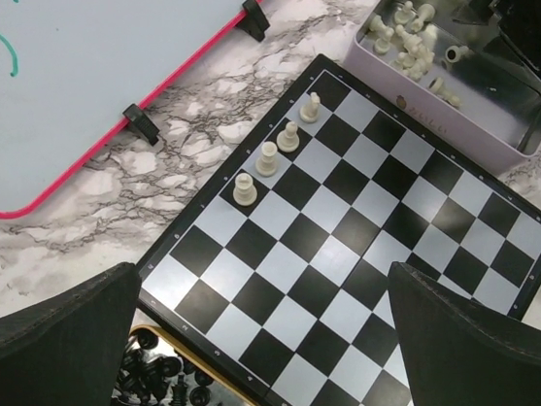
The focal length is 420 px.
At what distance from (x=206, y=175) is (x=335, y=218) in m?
0.120

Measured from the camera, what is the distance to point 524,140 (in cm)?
40.8

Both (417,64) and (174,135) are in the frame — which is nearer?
(174,135)

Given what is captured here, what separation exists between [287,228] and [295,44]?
19.4 cm

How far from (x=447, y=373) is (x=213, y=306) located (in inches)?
10.03

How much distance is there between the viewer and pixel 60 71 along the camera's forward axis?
12.54 inches

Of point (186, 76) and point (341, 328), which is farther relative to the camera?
point (186, 76)

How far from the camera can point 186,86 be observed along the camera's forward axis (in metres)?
0.402

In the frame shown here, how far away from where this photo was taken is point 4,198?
32.2cm

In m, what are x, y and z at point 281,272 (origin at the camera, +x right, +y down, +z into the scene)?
(0.009, 0.057, 0.342)

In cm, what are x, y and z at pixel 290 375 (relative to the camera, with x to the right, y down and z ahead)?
(1.6, 13.4, 32.0)

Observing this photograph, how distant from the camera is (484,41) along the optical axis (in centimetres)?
42.1

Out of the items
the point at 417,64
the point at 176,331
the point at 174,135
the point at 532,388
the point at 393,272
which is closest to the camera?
the point at 532,388

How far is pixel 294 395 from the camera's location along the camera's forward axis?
31.6 cm

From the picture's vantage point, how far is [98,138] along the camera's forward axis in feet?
1.151

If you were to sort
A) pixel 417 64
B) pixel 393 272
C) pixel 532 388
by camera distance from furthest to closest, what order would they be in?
pixel 417 64
pixel 393 272
pixel 532 388

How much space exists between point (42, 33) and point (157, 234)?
0.170 m

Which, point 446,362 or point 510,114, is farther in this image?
point 510,114

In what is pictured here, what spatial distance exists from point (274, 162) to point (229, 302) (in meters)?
0.119

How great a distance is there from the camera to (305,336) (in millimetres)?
329

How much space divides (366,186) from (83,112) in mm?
241

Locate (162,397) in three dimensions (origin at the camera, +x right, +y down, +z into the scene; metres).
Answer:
(-0.082, 0.149, 0.317)

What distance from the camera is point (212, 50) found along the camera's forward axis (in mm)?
416
